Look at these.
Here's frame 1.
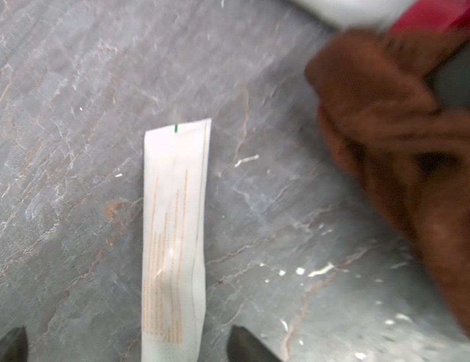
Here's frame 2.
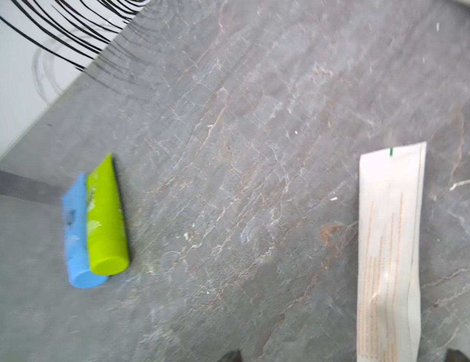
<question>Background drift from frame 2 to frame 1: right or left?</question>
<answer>Left</answer>
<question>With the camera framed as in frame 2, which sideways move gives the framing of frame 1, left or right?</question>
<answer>Right</answer>
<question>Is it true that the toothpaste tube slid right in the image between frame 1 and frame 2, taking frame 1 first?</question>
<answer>Yes</answer>
